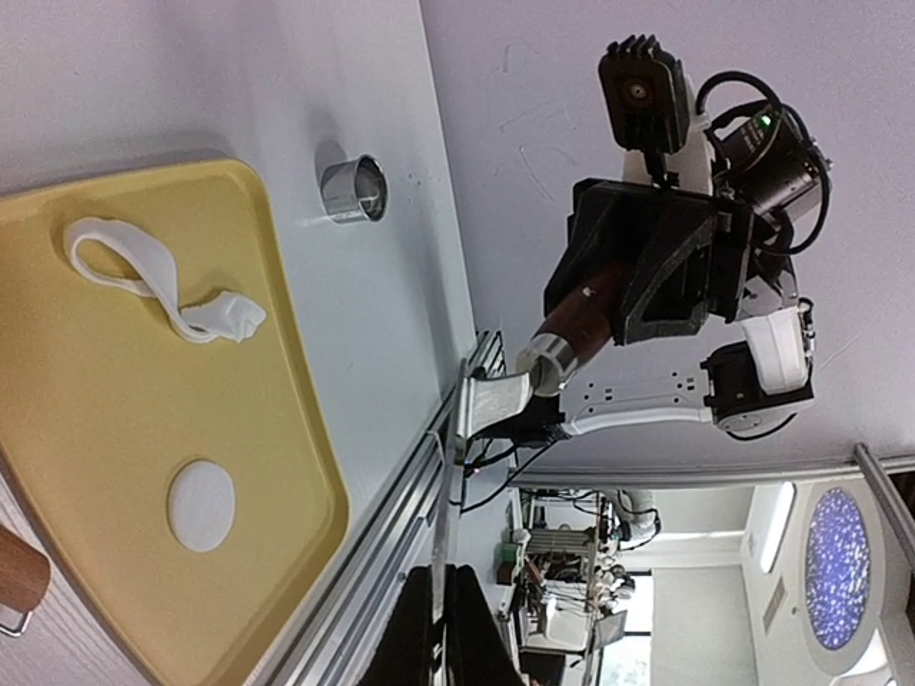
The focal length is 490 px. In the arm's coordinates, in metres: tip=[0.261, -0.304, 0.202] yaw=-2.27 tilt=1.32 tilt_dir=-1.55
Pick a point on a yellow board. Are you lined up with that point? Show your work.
Yellow board: pixel (112, 400)
Spot straight below the gripper: (33, 488)
Gap right in the image: about 0.042 m
Gap up in the image: about 0.046 m
Image right, in the arm's axes = (cos(yaw), sin(yaw)) = (cos(-2.27), sin(-2.27)) = (-0.644, -0.765)
Image up, in the arm's axes = (-sin(yaw), cos(yaw)) = (0.765, -0.644)
Move = gap right * image right + gap up * image up = 0.042 * (-0.644, -0.765) + 0.046 * (0.765, -0.644) = (0.008, -0.062) m
Goal = tip + move = (0.261, -0.304) + (0.008, -0.062) = (0.269, -0.366) m
Length of the move = sqrt(0.008^2 + (-0.062)^2) = 0.063 m
Lined up (within 0.02 m)? 0.063 >= 0.02, so no
